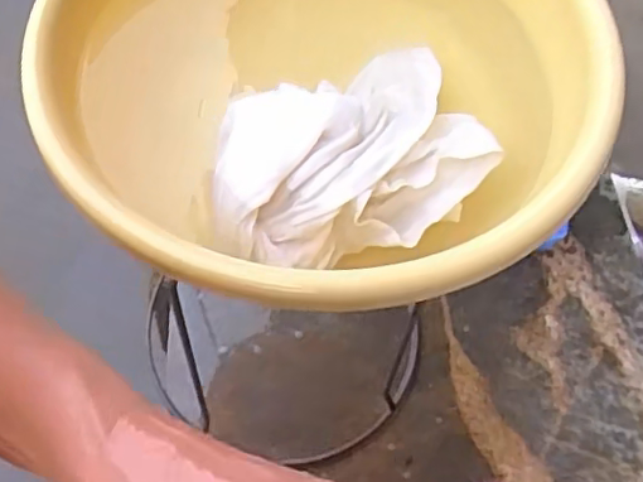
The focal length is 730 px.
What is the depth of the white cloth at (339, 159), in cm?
49.0
